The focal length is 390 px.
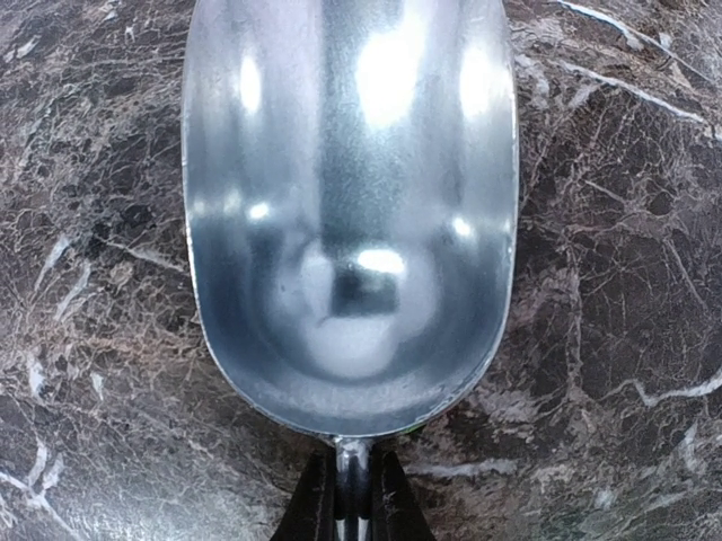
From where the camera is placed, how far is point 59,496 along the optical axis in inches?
3.67

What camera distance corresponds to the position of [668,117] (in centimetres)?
11.5

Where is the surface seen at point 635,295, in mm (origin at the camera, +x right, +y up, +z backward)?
(94, -8, -103)

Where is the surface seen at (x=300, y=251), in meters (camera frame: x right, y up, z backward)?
(-0.013, 0.005, -0.099)

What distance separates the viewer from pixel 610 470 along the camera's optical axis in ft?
0.307

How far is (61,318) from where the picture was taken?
0.104m

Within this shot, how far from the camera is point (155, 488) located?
3.74 inches

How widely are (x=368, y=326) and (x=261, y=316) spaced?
0.090 feet

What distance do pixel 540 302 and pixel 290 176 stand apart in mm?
80

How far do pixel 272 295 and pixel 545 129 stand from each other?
10.3 centimetres

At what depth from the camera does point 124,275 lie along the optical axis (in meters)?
0.106

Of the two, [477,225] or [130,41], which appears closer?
[477,225]

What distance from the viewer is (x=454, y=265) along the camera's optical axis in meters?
0.098

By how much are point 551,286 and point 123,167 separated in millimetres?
143

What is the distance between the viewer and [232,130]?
0.100 meters

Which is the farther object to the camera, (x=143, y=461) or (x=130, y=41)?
(x=130, y=41)

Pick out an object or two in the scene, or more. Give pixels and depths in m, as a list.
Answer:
- shiny metal scoop (350, 203): 0.099 m
